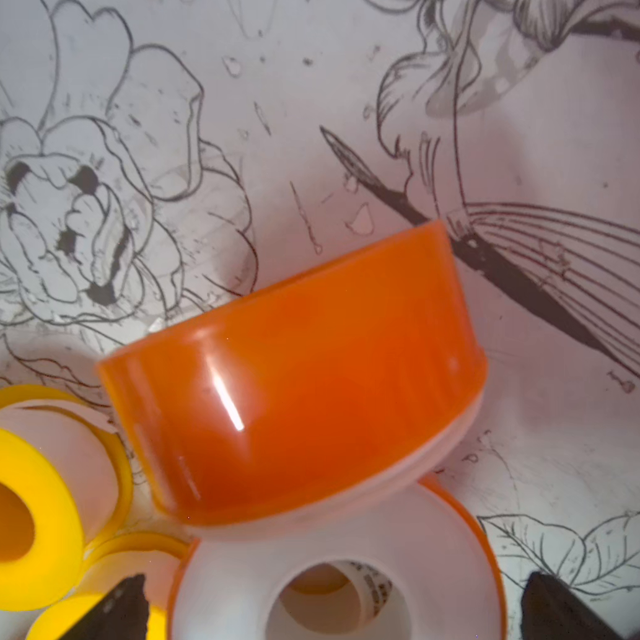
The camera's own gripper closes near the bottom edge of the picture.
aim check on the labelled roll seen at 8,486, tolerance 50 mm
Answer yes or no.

No.

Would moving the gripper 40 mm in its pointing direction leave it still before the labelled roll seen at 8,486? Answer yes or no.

No.

